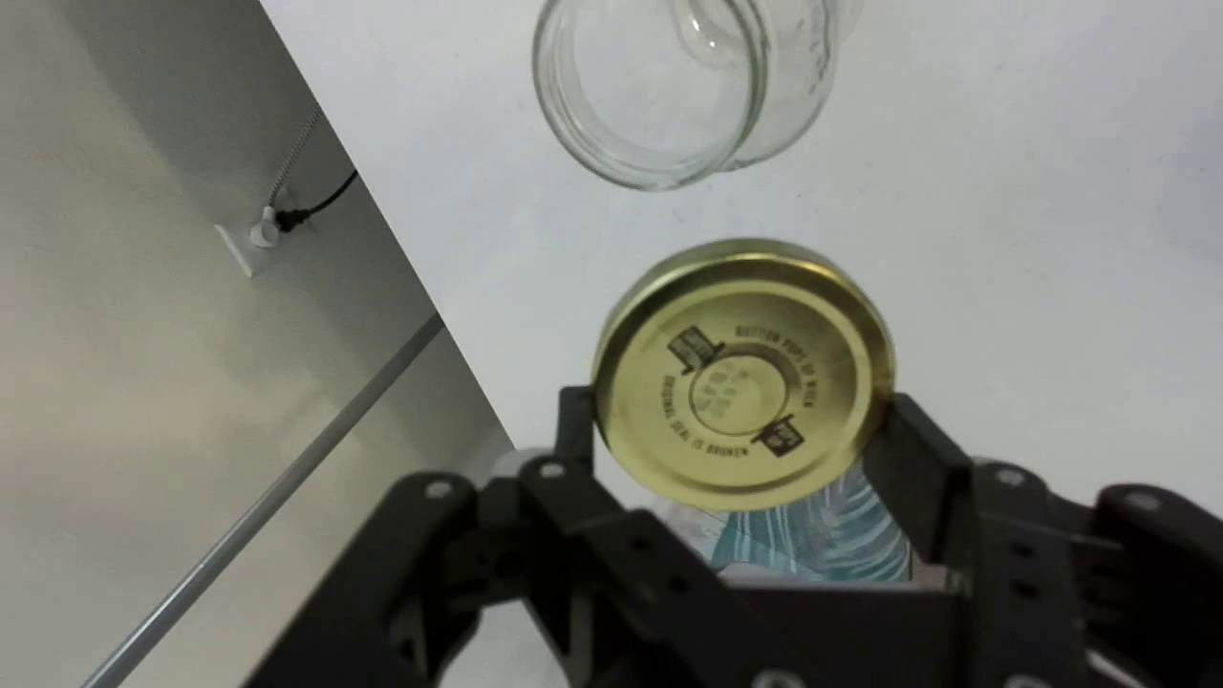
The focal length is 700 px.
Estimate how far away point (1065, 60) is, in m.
0.285
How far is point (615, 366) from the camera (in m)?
0.152
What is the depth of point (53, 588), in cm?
70.8
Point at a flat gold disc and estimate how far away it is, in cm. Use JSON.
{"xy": [740, 373], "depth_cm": 15.2}
